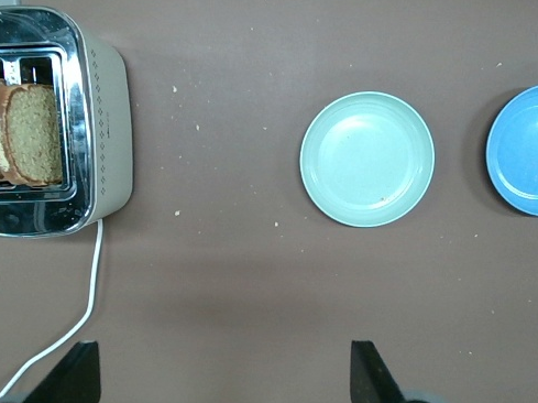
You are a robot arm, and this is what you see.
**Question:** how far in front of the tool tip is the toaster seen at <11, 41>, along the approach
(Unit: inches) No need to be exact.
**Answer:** Around 12 in to go.

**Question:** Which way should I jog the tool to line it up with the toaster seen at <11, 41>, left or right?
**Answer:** Left, I think.

